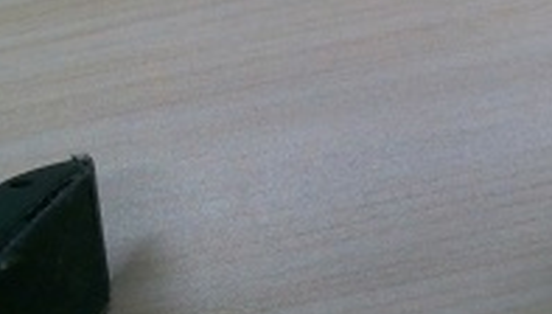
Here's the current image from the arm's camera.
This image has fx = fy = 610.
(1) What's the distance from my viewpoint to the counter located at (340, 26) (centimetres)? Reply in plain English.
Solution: The camera is 12.2 cm from the counter located at (340, 26).
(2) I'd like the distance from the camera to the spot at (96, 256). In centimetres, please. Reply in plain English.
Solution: Its depth is about 8.7 cm.
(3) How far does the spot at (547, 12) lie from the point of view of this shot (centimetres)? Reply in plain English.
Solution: Estimated at 11.9 cm.
